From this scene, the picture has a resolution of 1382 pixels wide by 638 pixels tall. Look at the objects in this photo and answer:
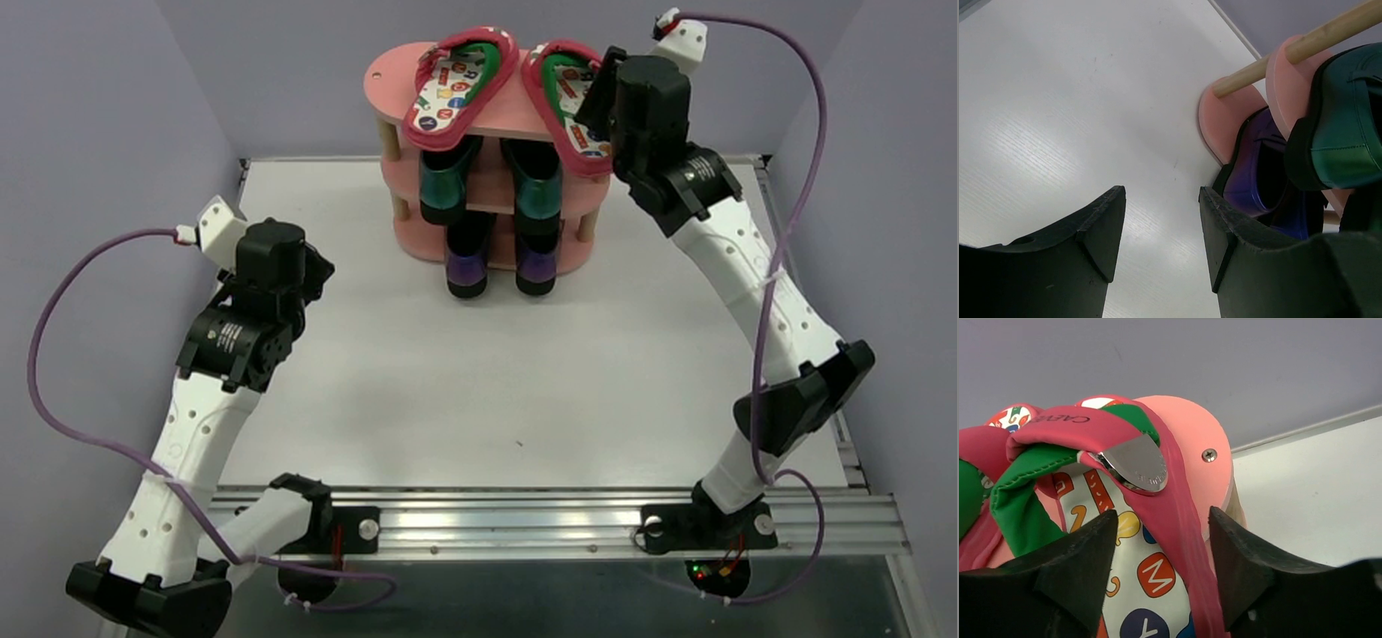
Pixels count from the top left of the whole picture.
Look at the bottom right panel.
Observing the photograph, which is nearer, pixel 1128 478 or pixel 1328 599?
pixel 1328 599

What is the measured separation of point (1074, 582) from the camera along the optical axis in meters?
0.084

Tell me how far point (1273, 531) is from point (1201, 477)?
0.377 metres

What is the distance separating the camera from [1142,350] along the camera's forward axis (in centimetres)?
39.2

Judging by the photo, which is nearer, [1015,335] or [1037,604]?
[1037,604]

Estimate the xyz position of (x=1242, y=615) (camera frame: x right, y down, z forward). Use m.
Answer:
(0.022, 0.041, 0.080)

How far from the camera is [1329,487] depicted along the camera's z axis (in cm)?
52.5

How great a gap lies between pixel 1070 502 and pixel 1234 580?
14.8cm

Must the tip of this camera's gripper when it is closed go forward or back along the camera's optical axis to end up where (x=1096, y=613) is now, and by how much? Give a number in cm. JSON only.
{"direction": "back", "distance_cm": 4.3}

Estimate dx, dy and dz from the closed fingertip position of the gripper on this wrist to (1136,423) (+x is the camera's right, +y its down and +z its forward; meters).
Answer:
(-0.020, -0.061, 0.041)

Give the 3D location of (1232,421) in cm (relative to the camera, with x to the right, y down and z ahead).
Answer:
(12.9, -12.6, 55.7)

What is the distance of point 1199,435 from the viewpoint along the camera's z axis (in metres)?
0.222

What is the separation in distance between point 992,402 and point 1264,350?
45.6 cm

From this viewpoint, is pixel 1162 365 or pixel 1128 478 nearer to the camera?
pixel 1128 478

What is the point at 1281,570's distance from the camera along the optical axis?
61mm

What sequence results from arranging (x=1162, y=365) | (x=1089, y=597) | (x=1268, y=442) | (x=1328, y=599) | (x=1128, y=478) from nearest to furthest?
(x=1328, y=599) → (x=1089, y=597) → (x=1128, y=478) → (x=1162, y=365) → (x=1268, y=442)

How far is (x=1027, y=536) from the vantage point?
149mm

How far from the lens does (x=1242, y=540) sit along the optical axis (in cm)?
9.3

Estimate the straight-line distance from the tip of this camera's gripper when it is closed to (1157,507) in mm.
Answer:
13

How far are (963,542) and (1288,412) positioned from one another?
580 millimetres

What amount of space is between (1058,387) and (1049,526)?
0.331 meters

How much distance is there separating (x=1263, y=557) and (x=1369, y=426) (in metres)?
0.644

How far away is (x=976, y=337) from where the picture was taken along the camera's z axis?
0.341m

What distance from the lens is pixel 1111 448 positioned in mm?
145

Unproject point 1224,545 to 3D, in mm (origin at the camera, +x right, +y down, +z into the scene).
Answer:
(21, 26, 106)

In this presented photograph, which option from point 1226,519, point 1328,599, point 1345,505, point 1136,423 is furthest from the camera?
point 1345,505

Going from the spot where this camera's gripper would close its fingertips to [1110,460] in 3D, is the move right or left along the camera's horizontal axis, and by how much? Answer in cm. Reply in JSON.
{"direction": "left", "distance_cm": 2.7}
